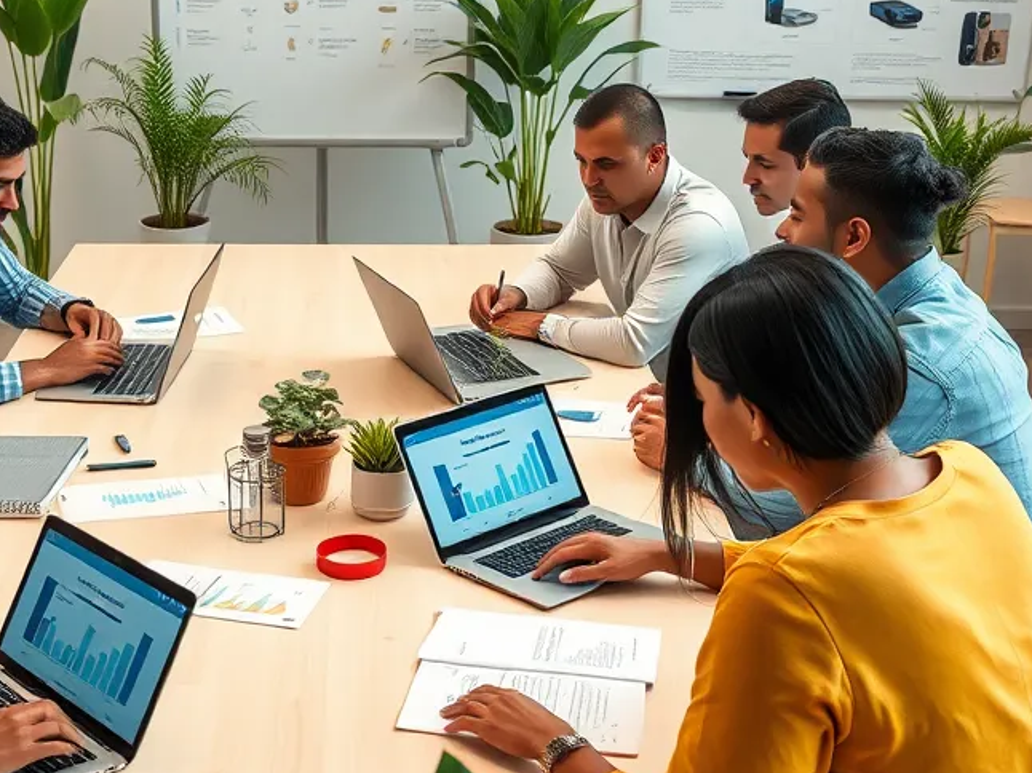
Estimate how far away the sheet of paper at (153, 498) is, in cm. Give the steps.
Opposite edges: (58, 505), (228, 491)
Real span ≈ 27.7 cm
Span in pixels = √((228 − 58)² + (505 − 491)²) = 171 px
Focal length ≈ 1660 px
Depth = focal length × real span / span in pixels = 1660 × 27.7 / 171 = 268.9 cm
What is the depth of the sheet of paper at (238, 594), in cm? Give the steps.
Opposite edges: (150, 566), (327, 588)
Real span ≈ 25.2 cm
Span in pixels = √((327 − 150)² + (588 − 566)²) = 178 px
Depth = focal length × real span / span in pixels = 1660 × 25.2 / 178 = 235.0 cm
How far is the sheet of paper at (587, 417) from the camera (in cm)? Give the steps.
Opposite edges: (556, 410), (632, 416)
Real span ≈ 14.2 cm
Span in pixels = √((632 − 556)² + (416 − 410)²) = 76 px
Depth = focal length × real span / span in pixels = 1660 × 14.2 / 76 = 310.2 cm
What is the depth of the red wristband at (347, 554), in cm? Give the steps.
Opposite edges: (315, 556), (387, 556)
Real span ≈ 10.4 cm
Span in pixels = 387 − 315 = 72 px
Depth = focal length × real span / span in pixels = 1660 × 10.4 / 72 = 239.8 cm
